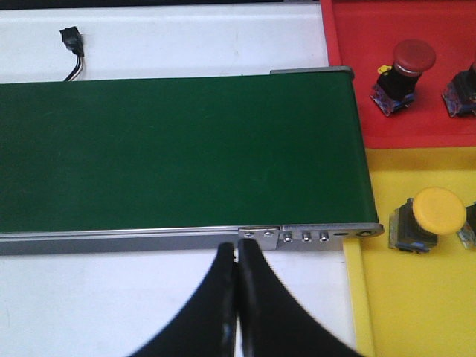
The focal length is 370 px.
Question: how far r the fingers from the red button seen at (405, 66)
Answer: ~11.9 in

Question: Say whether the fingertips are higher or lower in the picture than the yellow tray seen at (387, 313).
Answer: higher

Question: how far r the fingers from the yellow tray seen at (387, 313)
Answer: ~10.1 in

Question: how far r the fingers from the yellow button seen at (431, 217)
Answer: ~8.6 in

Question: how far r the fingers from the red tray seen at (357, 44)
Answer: ~16.0 in

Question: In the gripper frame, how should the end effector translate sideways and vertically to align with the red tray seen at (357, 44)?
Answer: 5.6 in to the right, 2.2 in up

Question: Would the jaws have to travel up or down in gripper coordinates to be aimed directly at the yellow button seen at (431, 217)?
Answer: down

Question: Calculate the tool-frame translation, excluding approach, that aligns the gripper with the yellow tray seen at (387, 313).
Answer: 5.0 in to the right, 6.2 in down

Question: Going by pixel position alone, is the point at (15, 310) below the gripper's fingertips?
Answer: yes

